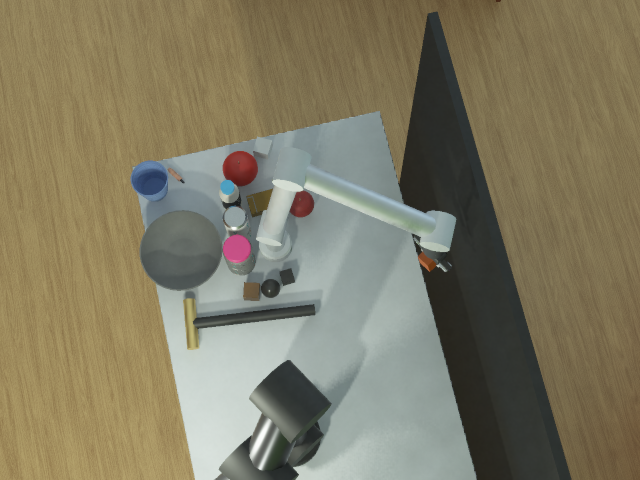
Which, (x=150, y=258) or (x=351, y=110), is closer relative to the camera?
(x=150, y=258)

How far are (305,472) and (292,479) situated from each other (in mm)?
426

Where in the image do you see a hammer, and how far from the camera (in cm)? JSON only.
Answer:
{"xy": [235, 318], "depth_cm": 249.9}

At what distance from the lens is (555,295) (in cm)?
326.0

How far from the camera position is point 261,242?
2.430 m

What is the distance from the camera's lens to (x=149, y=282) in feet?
10.789

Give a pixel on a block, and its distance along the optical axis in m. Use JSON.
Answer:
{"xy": [262, 148], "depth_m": 2.589}

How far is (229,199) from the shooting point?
2495 mm

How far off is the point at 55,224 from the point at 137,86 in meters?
0.486

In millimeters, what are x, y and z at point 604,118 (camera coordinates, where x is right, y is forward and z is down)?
(846, 3396, -361)

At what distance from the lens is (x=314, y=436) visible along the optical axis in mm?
2324

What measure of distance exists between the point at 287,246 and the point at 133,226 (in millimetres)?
933

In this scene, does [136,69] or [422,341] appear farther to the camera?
[136,69]

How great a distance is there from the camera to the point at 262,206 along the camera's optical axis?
2560 millimetres

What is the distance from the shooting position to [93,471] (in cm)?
315.3

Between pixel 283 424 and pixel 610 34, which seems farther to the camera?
pixel 610 34

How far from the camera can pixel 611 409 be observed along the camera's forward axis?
3.174 m

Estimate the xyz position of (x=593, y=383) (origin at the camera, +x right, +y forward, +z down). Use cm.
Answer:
(76.5, 319.3, 40.1)

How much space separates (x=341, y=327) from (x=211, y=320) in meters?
0.286
